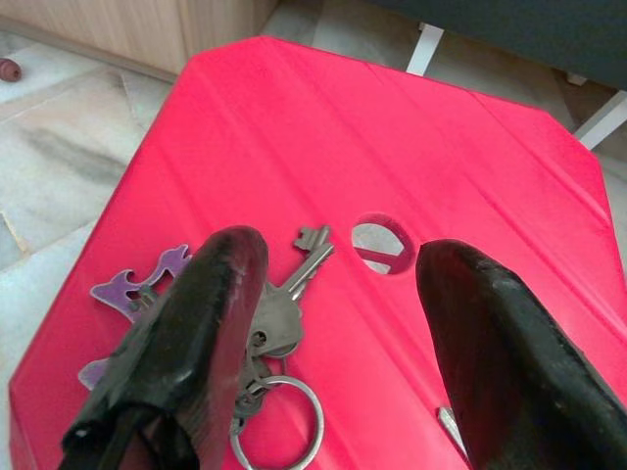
pixel (418, 61) camera distance (m) ... 0.833
camera depth of the red stool at pixel (469, 176) (m) ... 0.219
pixel (302, 168) z distance from camera (m) ... 0.206
pixel (68, 25) distance from lens (m) ... 0.697
camera depth of pixel (537, 153) (m) ... 0.236
